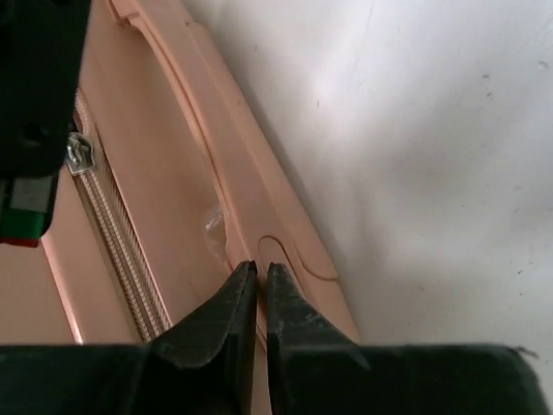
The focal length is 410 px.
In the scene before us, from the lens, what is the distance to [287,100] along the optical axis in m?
0.233

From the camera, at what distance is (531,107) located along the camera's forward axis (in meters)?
0.143

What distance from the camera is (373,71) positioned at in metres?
0.188

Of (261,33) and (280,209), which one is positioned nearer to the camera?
(280,209)

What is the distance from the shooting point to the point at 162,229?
0.578 feet

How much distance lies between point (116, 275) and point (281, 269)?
0.078 metres

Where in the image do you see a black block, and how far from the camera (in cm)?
(8, 77), 5.4 cm

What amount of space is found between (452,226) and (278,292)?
0.098m

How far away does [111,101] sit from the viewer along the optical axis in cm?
18.7

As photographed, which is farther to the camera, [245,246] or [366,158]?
[366,158]

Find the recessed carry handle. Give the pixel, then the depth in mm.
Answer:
(226,149), 181 mm

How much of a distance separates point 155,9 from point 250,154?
79mm

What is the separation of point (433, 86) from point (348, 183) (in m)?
0.063

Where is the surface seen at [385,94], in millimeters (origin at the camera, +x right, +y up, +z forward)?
(50, 51, 186)

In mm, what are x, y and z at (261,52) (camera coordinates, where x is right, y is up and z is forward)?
(-9, 91, 242)

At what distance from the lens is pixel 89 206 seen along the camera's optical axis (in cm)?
17.2

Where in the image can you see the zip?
(117, 232)

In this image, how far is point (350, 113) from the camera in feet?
0.662

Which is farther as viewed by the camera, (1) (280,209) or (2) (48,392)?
(1) (280,209)

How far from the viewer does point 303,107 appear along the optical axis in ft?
0.737
